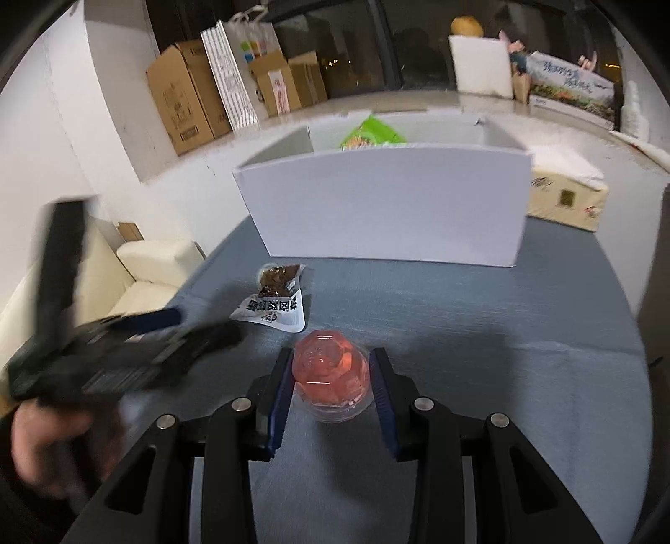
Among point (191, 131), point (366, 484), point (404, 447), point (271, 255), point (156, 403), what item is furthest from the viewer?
point (191, 131)

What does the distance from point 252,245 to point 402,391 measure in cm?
31.7

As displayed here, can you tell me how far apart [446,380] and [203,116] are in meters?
0.868

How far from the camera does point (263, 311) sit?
0.774ft

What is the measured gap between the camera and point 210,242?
2.346 ft

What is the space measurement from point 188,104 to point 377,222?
783 millimetres

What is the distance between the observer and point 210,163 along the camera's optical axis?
496 mm

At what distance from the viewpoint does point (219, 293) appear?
288 millimetres

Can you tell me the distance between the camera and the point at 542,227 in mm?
240

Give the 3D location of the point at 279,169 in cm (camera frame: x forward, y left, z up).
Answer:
(21.7, 4.7, 11.1)

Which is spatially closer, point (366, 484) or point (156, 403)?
point (366, 484)

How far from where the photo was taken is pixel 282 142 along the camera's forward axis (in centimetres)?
31.1

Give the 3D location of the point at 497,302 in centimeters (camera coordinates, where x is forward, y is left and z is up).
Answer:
(19.1, -14.6, -1.2)

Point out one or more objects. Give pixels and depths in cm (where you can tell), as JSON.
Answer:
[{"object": "red jelly cup", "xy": [332, 379], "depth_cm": 10.9}, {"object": "green bag", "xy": [371, 134], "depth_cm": 26.5}, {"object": "clear snack packet", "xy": [277, 304]}, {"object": "white box", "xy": [385, 205], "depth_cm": 21.5}, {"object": "grey-blue tablecloth", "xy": [482, 335], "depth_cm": 17.5}]

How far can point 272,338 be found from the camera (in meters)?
0.223

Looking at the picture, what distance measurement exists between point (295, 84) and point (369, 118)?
1.662ft

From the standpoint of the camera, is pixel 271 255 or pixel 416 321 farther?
pixel 271 255

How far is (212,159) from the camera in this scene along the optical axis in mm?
487
